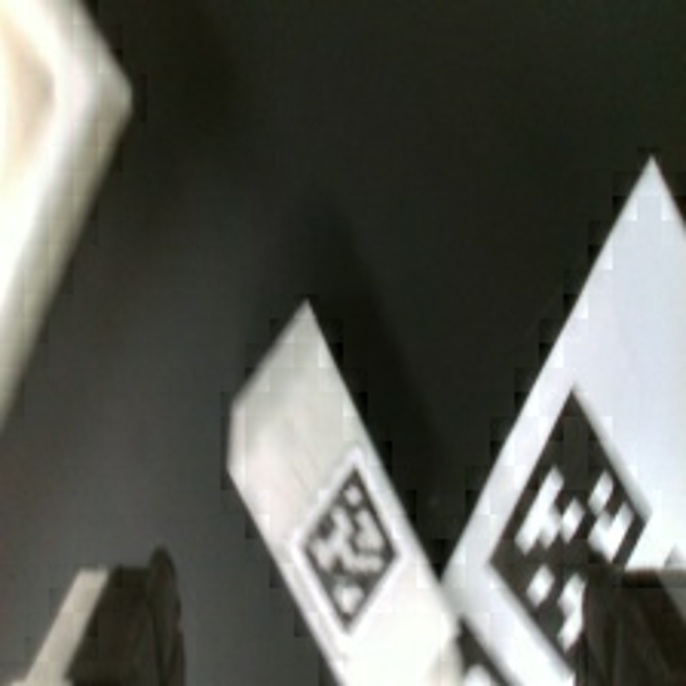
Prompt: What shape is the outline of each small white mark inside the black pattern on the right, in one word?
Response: Quadrilateral

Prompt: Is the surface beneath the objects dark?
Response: Yes, it's nearly black.

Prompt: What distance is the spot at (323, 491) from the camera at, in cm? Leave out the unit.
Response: 12.6

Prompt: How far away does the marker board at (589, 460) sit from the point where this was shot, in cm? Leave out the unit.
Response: 17.5

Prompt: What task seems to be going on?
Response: Perhaps reaching for a marked white piece

